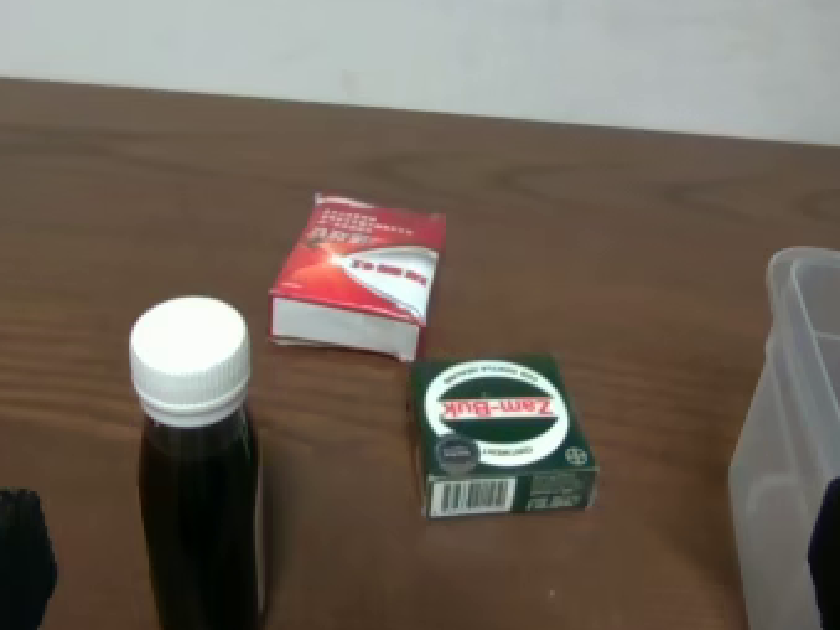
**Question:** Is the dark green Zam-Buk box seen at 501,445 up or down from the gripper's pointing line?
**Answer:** Down

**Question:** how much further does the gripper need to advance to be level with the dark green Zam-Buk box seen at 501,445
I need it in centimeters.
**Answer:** 16 centimeters

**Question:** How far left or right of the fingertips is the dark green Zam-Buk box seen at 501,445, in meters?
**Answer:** Right: 0.03 meters

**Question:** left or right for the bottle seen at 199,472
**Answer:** Left

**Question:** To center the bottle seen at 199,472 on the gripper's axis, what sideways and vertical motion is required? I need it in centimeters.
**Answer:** Left: 5 centimeters, then down: 7 centimeters

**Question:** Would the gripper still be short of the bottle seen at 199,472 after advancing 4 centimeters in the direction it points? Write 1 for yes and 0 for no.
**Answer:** 1

